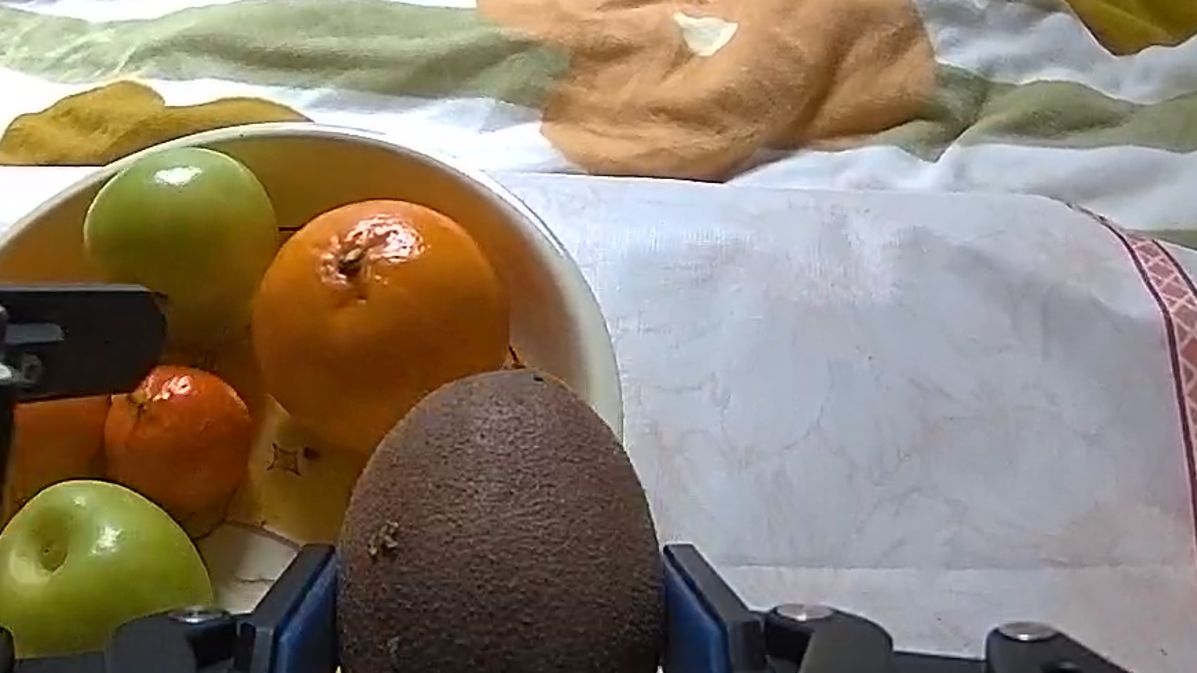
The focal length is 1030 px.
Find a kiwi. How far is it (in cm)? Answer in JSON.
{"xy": [502, 617], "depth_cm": 11.3}
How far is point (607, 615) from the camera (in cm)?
11.5
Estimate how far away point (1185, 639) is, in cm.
20.4
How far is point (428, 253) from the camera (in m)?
0.232
